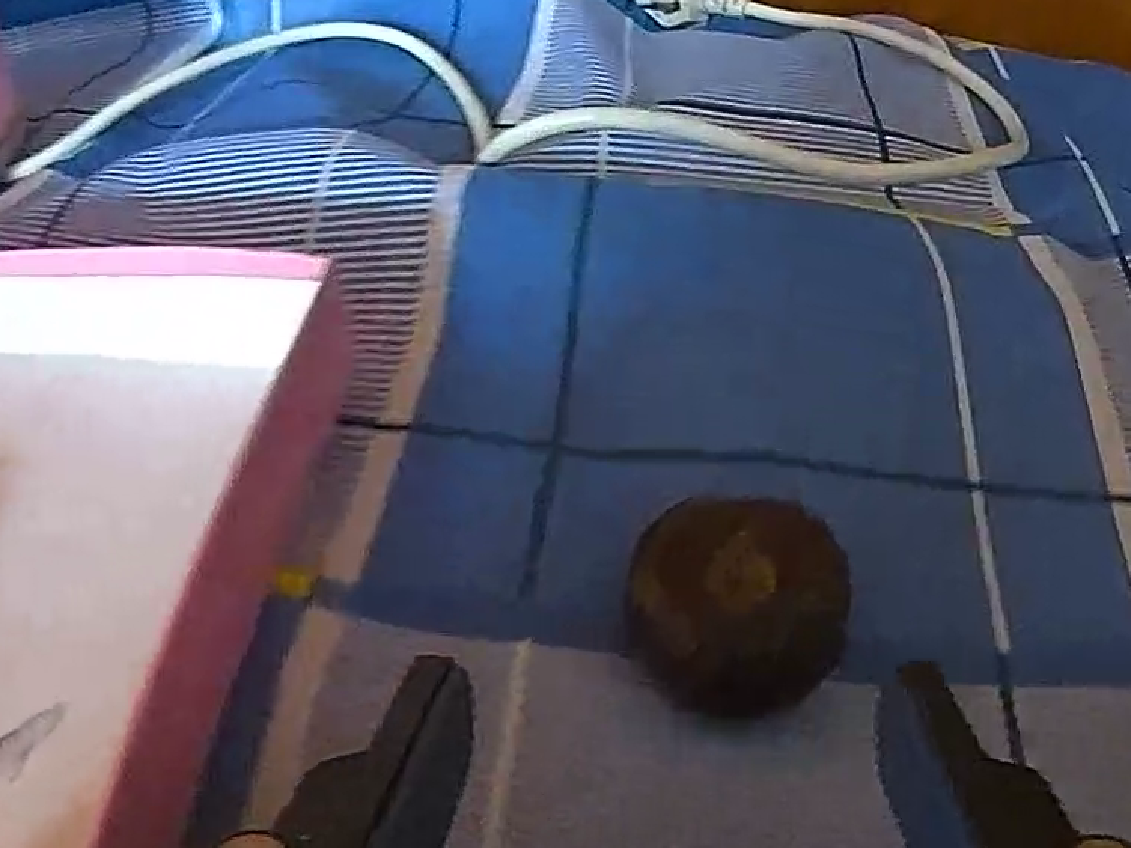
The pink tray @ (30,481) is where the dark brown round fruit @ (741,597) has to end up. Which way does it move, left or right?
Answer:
Left
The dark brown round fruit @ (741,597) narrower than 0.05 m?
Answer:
Yes
